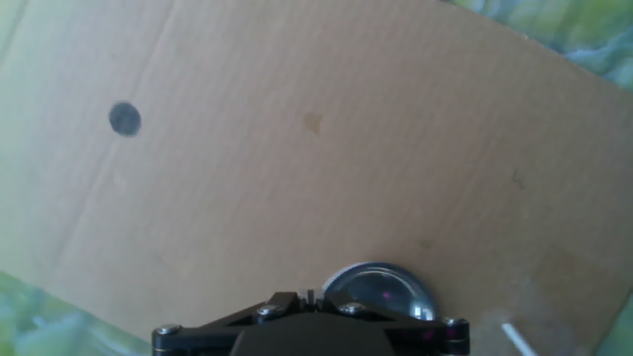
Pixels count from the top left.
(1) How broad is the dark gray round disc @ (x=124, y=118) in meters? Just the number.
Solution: 0.019
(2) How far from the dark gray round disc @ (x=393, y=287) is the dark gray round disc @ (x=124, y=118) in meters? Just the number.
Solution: 0.189
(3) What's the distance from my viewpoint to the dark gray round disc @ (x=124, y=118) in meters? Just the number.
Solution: 0.264
